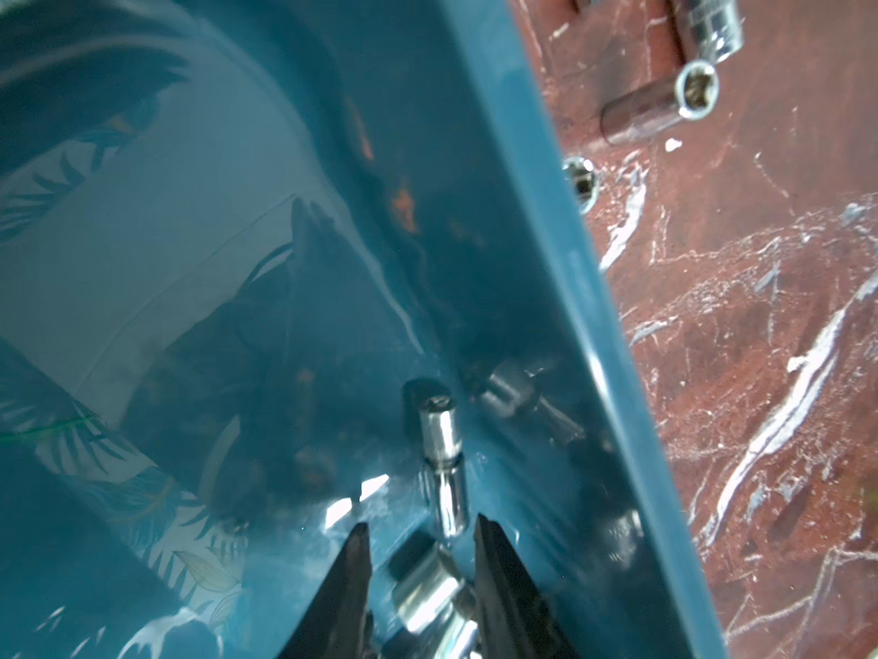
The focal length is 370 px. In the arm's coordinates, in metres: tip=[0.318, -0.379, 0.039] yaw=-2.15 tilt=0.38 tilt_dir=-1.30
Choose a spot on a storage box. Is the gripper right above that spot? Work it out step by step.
Storage box: at (525, 189)
Going straight down, the gripper lands at: (411, 496)
Error right in the image ≈ -0.002 m
Error up in the image ≈ 0.073 m
Image right, in the arm's axes = (cos(yaw), sin(yaw)) = (cos(-2.15), sin(-2.15)) = (-0.547, -0.837)
Image up, in the arm's axes = (-sin(yaw), cos(yaw)) = (0.837, -0.547)
Move = error right × image right + error up × image up = -0.002 × (-0.547, -0.837) + 0.073 × (0.837, -0.547) = (0.062, -0.038) m
Target = tip + move = (0.318, -0.379) + (0.062, -0.038) = (0.380, -0.417) m
Length of the move = √(0.062² + (-0.038)²) = 0.073 m
Lined up (within 0.02 m)? 0.073 ≥ 0.02, so no
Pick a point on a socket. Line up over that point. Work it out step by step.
Socket: at (426, 587)
Going straight down, the gripper lands at: (411, 496)
Error right in the image ≈ 0.003 m
Error up in the image ≈ -0.022 m
Image right, in the arm's axes = (cos(yaw), sin(yaw)) = (cos(-2.15), sin(-2.15)) = (-0.547, -0.837)
Image up, in the arm's axes = (-sin(yaw), cos(yaw)) = (0.837, -0.547)
Move = error right × image right + error up × image up = 0.003 × (-0.547, -0.837) + (-0.022) × (0.837, -0.547) = (-0.020, 0.010) m
Target = tip + move = (0.318, -0.379) + (-0.020, 0.010) = (0.298, -0.369) m
Length of the move = √((-0.020)² + 0.010²) = 0.022 m
Lined up before moving (within 0.02 m)? 0.022 ≥ 0.02, so no
